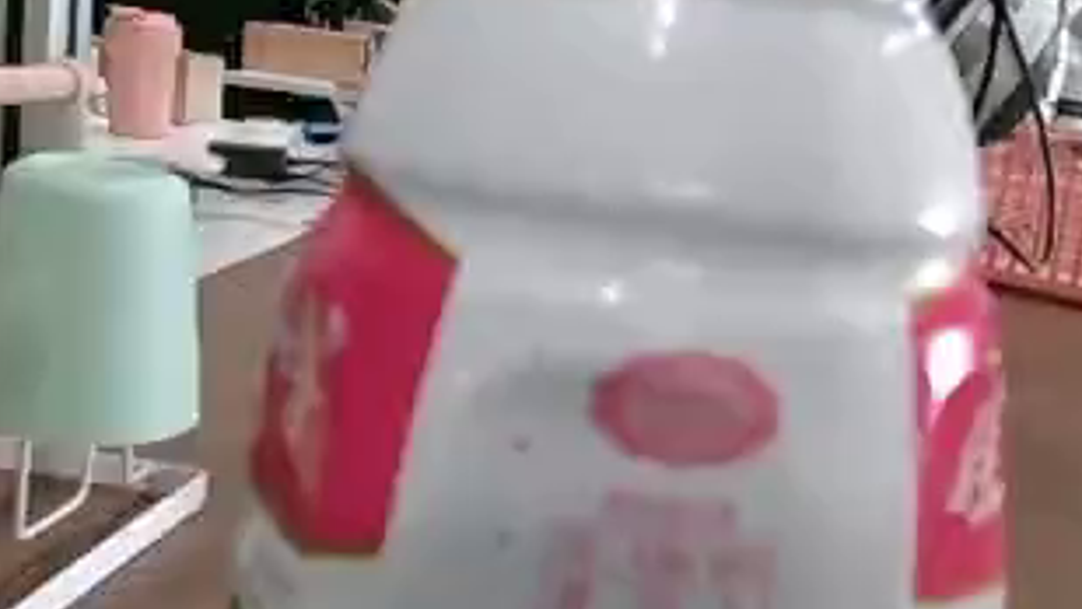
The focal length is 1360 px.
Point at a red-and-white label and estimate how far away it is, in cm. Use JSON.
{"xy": [372, 278], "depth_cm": 8.5}
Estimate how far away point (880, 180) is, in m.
0.088
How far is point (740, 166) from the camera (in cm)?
8.4
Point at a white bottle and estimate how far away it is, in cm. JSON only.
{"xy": [621, 561], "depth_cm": 8.3}
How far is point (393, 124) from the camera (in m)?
0.089
